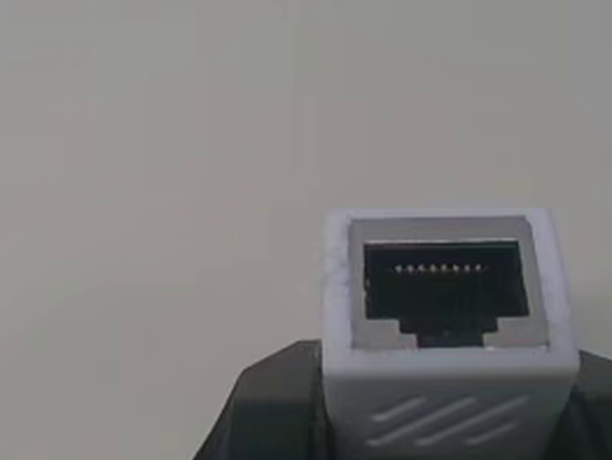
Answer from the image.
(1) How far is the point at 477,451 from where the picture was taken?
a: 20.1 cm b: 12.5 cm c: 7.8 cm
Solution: c: 7.8 cm
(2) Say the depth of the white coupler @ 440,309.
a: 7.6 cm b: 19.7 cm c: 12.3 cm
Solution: a: 7.6 cm
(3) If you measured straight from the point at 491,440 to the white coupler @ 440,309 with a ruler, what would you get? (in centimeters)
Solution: 1.2 cm
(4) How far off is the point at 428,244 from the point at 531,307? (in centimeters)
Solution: 1.0 cm
